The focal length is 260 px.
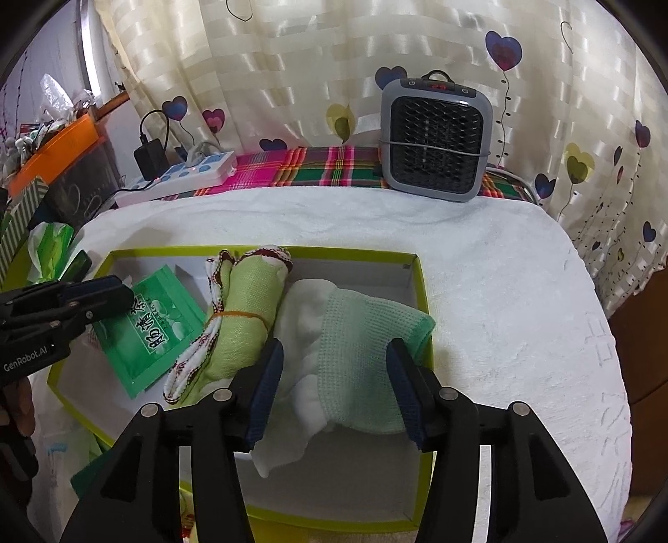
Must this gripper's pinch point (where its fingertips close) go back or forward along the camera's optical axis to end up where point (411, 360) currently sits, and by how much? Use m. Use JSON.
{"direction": "back", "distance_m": 0.033}

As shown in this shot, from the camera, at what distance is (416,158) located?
23.6 cm

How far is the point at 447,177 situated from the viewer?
0.234 m

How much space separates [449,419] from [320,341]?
0.072 m

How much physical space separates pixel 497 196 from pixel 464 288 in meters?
0.193

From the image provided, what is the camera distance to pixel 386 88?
8.09 inches

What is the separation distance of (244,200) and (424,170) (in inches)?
8.10

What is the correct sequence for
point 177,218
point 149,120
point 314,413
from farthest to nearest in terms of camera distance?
1. point 149,120
2. point 177,218
3. point 314,413

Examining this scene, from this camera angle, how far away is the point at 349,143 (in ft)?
1.211

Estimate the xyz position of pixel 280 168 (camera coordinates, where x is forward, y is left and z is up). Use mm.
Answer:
(347, 77, 164)

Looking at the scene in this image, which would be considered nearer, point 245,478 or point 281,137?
point 245,478

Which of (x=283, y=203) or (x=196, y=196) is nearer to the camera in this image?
(x=283, y=203)

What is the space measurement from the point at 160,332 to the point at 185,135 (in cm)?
38.1

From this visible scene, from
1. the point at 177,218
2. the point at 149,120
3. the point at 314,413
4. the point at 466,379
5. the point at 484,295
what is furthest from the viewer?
the point at 149,120

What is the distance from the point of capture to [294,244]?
0.218m

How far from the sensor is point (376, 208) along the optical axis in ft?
0.834

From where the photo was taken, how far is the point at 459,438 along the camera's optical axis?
5.5cm

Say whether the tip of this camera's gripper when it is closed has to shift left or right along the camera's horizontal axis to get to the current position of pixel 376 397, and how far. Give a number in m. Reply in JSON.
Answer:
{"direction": "right", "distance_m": 0.020}

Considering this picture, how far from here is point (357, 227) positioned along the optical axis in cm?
23.2

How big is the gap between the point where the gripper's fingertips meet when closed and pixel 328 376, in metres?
0.021

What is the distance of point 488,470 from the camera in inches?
3.73

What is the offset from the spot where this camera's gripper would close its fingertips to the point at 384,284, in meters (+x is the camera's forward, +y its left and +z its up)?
(0.040, -0.034, 0.034)

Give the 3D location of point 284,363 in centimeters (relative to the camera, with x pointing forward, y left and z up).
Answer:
(11.8, 2.3, -4.0)

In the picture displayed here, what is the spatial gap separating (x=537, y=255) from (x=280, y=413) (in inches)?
9.87

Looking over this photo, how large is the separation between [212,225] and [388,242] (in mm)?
179

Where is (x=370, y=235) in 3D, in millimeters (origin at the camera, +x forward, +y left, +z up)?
(222, -34, 39)

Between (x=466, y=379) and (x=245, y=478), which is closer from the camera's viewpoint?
(x=245, y=478)
